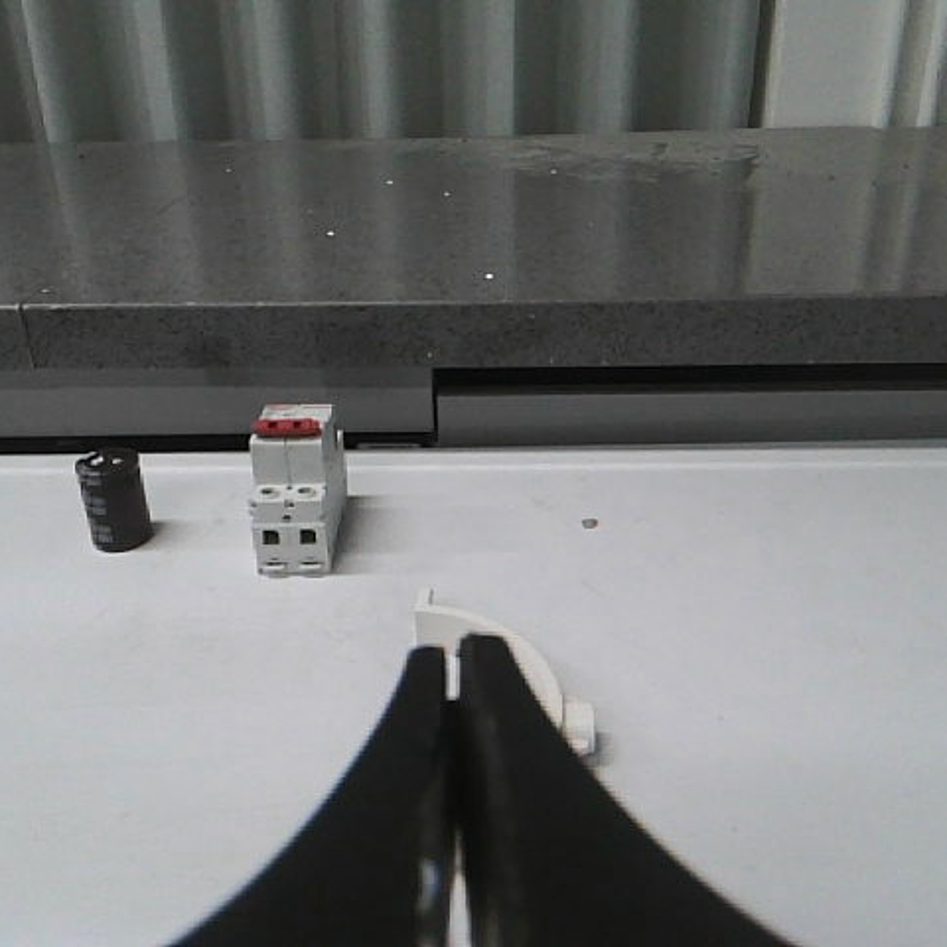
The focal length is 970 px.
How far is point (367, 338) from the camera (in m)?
0.548
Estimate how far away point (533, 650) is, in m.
0.389
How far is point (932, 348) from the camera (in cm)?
53.6
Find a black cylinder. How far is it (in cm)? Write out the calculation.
Position in the image: (111, 484)
Edge pixels: (103, 448), (126, 550)
Span in the image = √((126 − 103)² + (550 − 448)²) = 105 px
True span ≈ 5.3 cm
Depth = focal length × true span ÷ span in the image = 970 × 5.3 ÷ 105 = 49.0 cm
